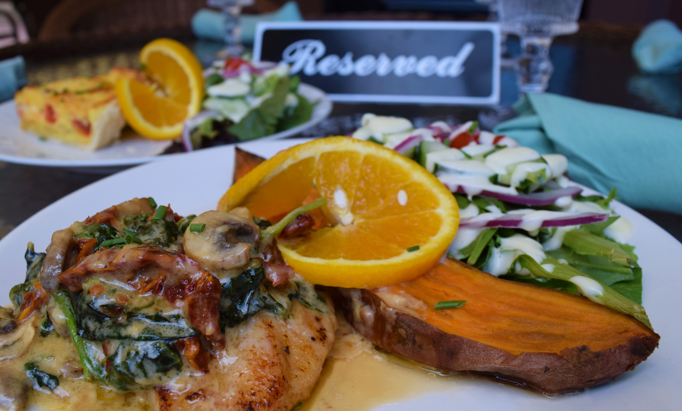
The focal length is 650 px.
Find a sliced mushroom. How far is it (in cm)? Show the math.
Pixel: (221, 241)
Opposite edges: (183, 244), (258, 238)
Span in pixels = √((258 − 183)² + (244 − 238)²) = 75 px
Real span ≈ 2.4 cm
Depth = focal length × real span / span in pixels = 650 × 2.4 / 75 = 20.8 cm
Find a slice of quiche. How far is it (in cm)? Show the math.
Pixel: (74, 109)
Opposite edges: (18, 113), (118, 105)
Span in pixels = √((118 − 18)² + (113 − 105)²) = 100 px
Real span ≈ 6.1 cm
Depth = focal length × real span / span in pixels = 650 × 6.1 / 100 = 39.6 cm
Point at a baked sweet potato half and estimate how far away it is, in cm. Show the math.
Pixel: (499, 328)
Opposite edges: (335, 303), (649, 352)
Span in pixels = √((649 − 335)² + (352 − 303)²) = 318 px
Real span ≈ 10.7 cm
Depth = focal length × real span / span in pixels = 650 × 10.7 / 318 = 21.9 cm
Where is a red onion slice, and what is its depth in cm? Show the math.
Pixel: (546, 223)
Opposite edges: (460, 223), (607, 218)
Span in pixels = √((607 − 460)² + (223 − 218)²) = 147 px
Real span ≈ 5.9 cm
Depth = focal length × real span / span in pixels = 650 × 5.9 / 147 = 26.1 cm
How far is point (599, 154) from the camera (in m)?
0.32
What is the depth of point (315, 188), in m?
0.27
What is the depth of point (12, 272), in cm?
23.7
